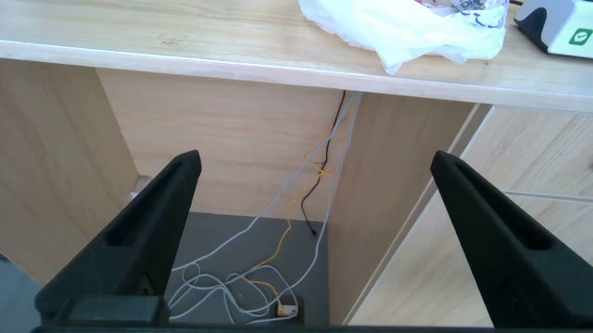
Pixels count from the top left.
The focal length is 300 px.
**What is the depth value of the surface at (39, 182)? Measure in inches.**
27.2 inches.

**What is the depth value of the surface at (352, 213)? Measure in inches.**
34.0 inches.

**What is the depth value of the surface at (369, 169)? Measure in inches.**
29.0 inches.

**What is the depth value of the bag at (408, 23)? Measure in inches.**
11.7 inches.

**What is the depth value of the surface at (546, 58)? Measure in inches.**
14.3 inches.

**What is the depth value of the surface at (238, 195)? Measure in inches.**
47.9 inches.

